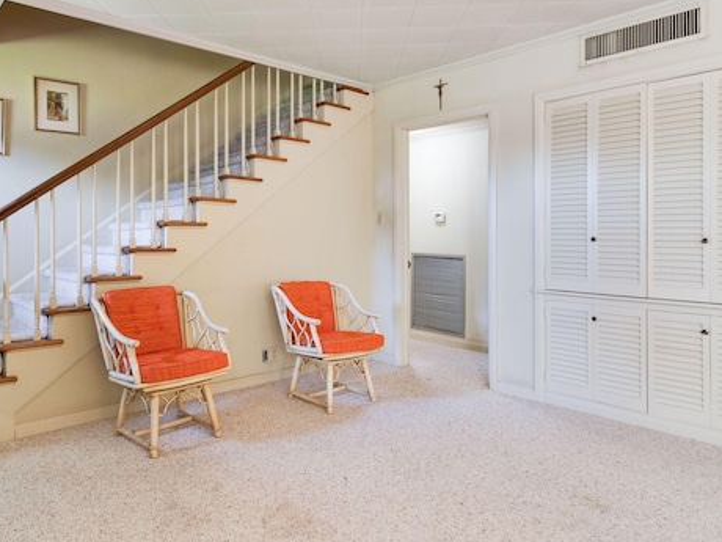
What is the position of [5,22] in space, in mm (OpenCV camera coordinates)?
(-2420, -1688, 3045)

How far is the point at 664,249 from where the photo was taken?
308 cm

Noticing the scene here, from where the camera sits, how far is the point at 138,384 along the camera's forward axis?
246 cm

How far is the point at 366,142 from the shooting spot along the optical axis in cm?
454

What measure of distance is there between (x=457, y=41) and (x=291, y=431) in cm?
281

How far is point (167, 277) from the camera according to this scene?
322 cm

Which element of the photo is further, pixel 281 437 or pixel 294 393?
pixel 294 393

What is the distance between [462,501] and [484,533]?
0.22 meters

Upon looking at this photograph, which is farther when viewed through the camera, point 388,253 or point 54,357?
point 388,253

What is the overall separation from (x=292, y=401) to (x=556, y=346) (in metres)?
1.85

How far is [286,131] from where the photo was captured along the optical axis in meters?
4.40

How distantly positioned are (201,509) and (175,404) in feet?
4.45

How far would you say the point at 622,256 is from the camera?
3222mm

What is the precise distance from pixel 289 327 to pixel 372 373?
1.03 meters

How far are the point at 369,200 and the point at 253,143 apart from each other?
1281 millimetres

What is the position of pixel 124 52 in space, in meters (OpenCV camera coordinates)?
(-1.93, -1.78, 3.75)

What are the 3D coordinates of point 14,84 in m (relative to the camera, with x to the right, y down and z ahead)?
(-2.47, -1.33, 3.22)

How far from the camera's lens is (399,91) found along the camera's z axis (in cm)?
432

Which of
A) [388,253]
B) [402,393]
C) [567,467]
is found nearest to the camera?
[567,467]

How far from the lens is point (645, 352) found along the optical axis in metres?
3.17

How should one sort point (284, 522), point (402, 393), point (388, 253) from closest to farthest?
point (284, 522), point (402, 393), point (388, 253)

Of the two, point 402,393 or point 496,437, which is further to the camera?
point 402,393

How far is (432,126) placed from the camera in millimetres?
4167
